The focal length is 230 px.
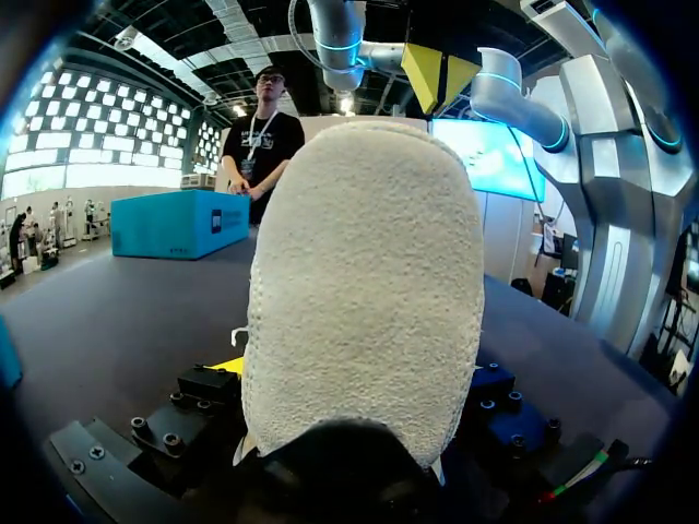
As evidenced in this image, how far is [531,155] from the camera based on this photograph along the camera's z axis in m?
1.255

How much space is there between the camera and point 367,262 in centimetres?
5.0

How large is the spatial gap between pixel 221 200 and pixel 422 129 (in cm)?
206.8

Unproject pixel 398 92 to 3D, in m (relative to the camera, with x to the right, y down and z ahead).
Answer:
(1.214, -4.233, 4.309)

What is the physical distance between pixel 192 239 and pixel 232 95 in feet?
21.155

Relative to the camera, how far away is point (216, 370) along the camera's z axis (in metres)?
0.070

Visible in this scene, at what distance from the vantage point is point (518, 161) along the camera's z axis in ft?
4.352

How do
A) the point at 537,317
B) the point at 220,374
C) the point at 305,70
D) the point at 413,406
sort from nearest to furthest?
the point at 413,406
the point at 220,374
the point at 537,317
the point at 305,70

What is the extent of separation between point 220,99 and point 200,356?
22.284 ft

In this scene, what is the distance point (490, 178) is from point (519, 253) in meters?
1.312

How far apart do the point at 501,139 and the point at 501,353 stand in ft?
6.568

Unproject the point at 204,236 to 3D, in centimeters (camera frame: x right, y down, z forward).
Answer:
(-30.4, -6.6, 42.2)

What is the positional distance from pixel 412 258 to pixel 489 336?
0.215 metres

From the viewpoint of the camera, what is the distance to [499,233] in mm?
2237

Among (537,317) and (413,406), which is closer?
(413,406)

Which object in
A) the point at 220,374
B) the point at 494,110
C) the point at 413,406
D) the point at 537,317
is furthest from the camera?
the point at 494,110

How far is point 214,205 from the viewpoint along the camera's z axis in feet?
1.481

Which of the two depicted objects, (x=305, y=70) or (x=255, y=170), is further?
(x=305, y=70)

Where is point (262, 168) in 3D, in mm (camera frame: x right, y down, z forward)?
(-504, -585, 1215)

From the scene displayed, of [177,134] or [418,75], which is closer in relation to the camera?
[418,75]

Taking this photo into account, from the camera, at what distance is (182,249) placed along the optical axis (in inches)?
14.98

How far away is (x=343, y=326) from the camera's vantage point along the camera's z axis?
4.8cm

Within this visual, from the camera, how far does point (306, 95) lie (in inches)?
179.11
